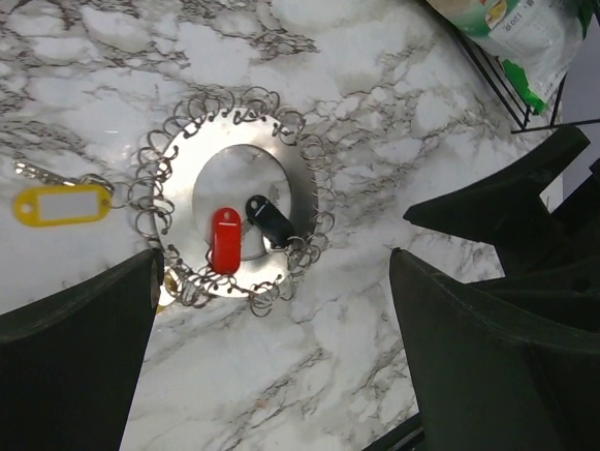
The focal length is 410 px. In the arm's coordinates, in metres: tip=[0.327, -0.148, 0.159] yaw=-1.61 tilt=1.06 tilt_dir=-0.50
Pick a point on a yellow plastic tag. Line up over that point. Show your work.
Yellow plastic tag: pixel (46, 205)
Where the gripper would land: (148, 241)
Offset right in the image ≈ -0.058 m
Offset up in the image ≈ 0.022 m
Image right, in the arm's axes = (cos(yaw), sin(yaw)) = (cos(-1.61), sin(-1.61)) = (-0.039, -0.999)
Image up, in the arm's axes = (-sin(yaw), cos(yaw)) = (0.999, -0.039)
Move = offset right × image right + offset up × image up = -0.058 × (-0.039, -0.999) + 0.022 × (0.999, -0.039) = (0.024, 0.057) m
Goal = tip + move = (0.327, -0.148) + (0.024, 0.057) = (0.351, -0.091) m
Length of the move = √(0.024² + 0.057²) = 0.062 m
Lined up already (within 0.02 m)? 0.062 ≥ 0.02, so no
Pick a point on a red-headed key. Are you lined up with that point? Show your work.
Red-headed key: pixel (225, 239)
Where the gripper would land: (148, 241)
Offset right in the image ≈ 0.052 m
Offset up in the image ≈ 0.000 m
Image right, in the arm's axes = (cos(yaw), sin(yaw)) = (cos(-1.61), sin(-1.61)) = (-0.039, -0.999)
Image up, in the arm's axes = (-sin(yaw), cos(yaw)) = (0.999, -0.039)
Move = offset right × image right + offset up × image up = 0.052 × (-0.039, -0.999) + 0.000 × (0.999, -0.039) = (-0.002, -0.052) m
Goal = tip + move = (0.327, -0.148) + (-0.002, -0.052) = (0.325, -0.200) m
Length of the move = √((-0.002)² + (-0.052)²) = 0.052 m
Lined up (within 0.02 m)? 0.052 ≥ 0.02, so no
